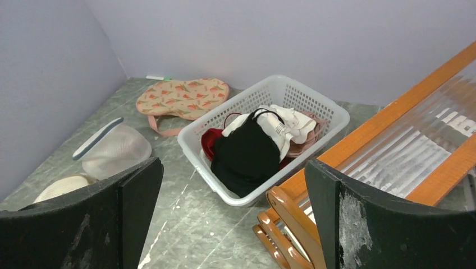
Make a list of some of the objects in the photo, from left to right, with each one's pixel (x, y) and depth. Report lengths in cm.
orange patterned fabric pouch: [192, 100]; 78.6 cm
red cloth: [207, 139]; 62.1 cm
black cloth bag: [243, 159]; 53.0 cm
white plastic basket: [283, 91]; 70.0 cm
white cloth: [297, 125]; 61.2 cm

